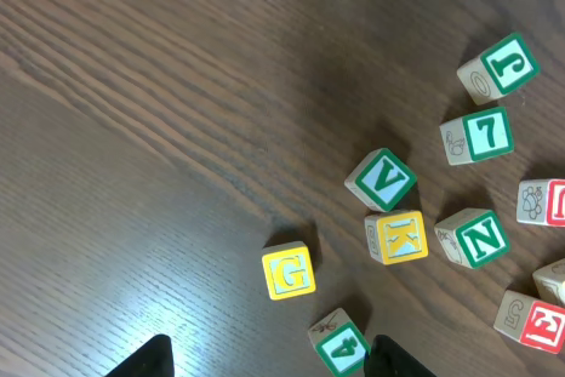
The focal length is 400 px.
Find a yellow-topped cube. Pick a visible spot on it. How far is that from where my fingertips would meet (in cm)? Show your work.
Where the fingertips would meet: at (263, 358), depth ≈ 9.5 cm
Yellow-topped cube: at (286, 264), depth ≈ 25.1 cm
Ahead = object depth − fingertip depth = 25.1 − 9.5 = 15.6 cm
Right of the fingertips ≈ 1.3 cm
Down from the fingertips ≈ -0.5 cm
Distance = √(ahead² + right² + down²) = √(15.6² + 1.3² + (-0.5)²) = 15.7 cm
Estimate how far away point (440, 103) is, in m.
0.277
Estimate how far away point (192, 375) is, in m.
0.285
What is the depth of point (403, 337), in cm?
28.7
